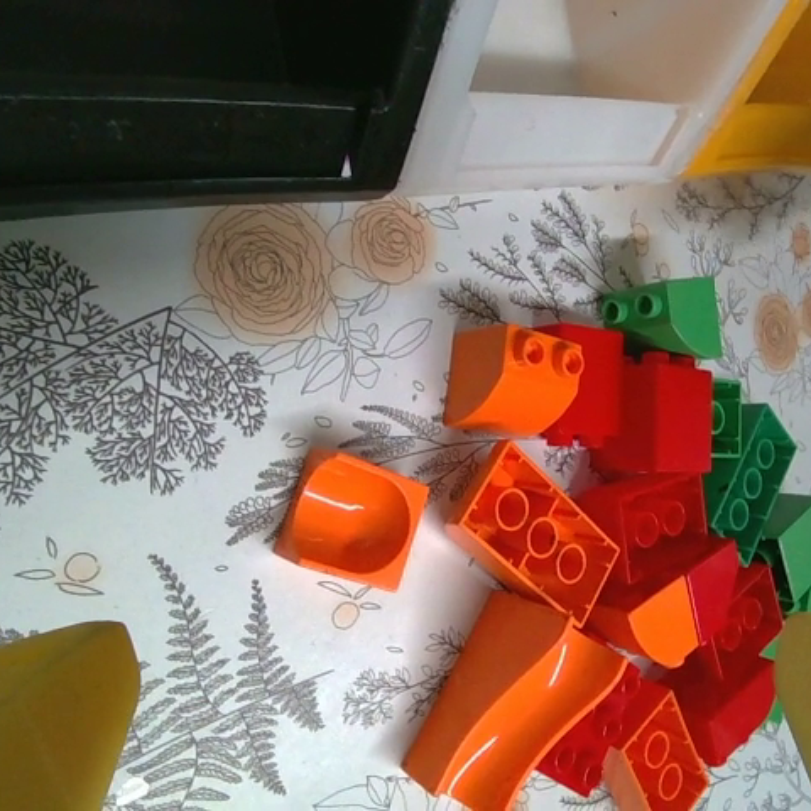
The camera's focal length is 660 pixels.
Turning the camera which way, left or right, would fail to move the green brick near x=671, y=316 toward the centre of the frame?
left
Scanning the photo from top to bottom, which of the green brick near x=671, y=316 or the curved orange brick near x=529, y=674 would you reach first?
the green brick
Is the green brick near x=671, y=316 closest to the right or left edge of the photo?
right
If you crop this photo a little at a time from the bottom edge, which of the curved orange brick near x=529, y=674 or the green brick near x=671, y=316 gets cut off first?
the curved orange brick
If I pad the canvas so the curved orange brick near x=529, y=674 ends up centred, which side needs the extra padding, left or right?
right
